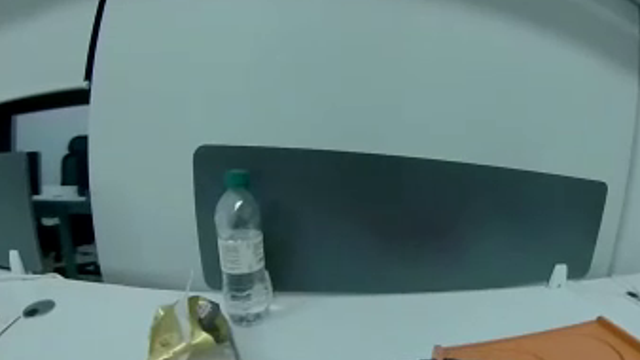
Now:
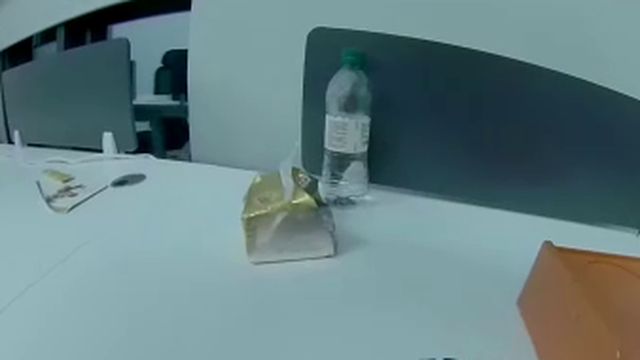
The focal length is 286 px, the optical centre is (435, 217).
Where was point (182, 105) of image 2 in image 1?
[87, 204]
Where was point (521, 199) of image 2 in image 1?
[428, 281]
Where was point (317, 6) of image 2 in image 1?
[210, 106]
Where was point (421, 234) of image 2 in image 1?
[329, 342]
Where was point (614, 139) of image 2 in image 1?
[505, 208]
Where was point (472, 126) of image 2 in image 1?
[366, 223]
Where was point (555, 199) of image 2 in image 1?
[461, 274]
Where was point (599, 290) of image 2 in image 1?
out of view
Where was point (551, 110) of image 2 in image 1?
[440, 195]
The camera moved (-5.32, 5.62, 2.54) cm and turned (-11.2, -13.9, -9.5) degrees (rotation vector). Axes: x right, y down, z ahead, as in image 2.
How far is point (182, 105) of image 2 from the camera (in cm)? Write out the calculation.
Same point in image 1: (87, 204)
Lens distortion: too large to triangulate
Depth ≈ 118.5 cm
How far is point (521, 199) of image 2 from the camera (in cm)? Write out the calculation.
Same point in image 1: (428, 281)
Lens distortion: small
Corrected for the turn = (428, 281) rotated by (11.2, 13.9, 9.5) degrees = (492, 229)
Parallax in y = 229 - 199 = 30 px
Pixels from centre = 229 - 217 = 12 px
Depth = (focal length × move down - pixels from centre × move ahead) / parallax = (286 × 5.62 - 12 × 2.54) / 30 = (1607.32 - 30.48) / 30 = 1576.84 / 30 = 52.6 cm
